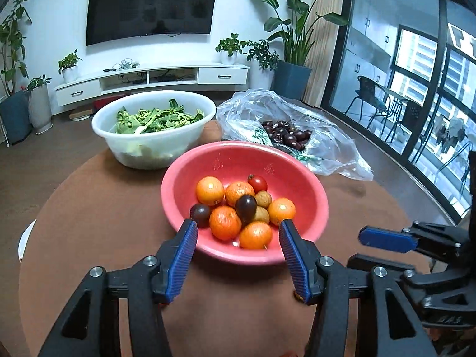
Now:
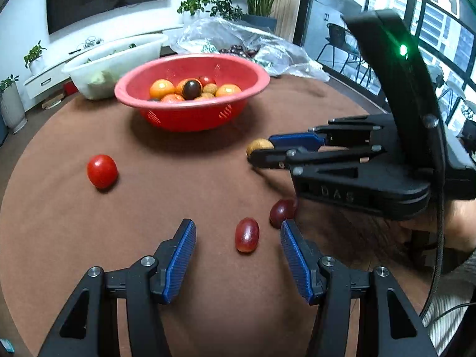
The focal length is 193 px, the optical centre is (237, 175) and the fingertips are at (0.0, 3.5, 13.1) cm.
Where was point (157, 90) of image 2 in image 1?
[205, 191]
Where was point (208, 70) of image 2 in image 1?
[260, 169]
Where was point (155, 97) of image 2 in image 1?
[203, 202]
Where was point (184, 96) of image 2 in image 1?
[238, 212]
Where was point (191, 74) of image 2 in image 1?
[241, 170]
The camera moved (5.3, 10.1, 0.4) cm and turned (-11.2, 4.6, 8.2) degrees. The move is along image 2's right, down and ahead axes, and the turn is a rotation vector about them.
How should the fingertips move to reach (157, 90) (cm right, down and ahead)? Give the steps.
Same point in image 1: (205, 191)
Lens distortion: too large to triangulate
Depth ~ 23.2 cm
Right of the camera ~ -11.0 cm
Down from the camera ~ -11.7 cm
Offset = (right, down, depth) - fingertips = (-11.0, -11.7, 23.2) - (0.0, 3.5, 13.1) = (-11.0, -15.2, 10.1) cm
Between the fingers? no
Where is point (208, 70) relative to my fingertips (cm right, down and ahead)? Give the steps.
Same point in image 1: (260, 169)
Lens distortion: too large to triangulate
Depth ~ 28.5 cm
Right of the camera ~ -4.9 cm
Down from the camera ~ -17.4 cm
Offset = (right, down, depth) - fingertips = (-4.9, -17.4, 28.5) - (0.0, 3.5, 13.1) = (-4.9, -20.9, 15.4) cm
Between the fingers? no
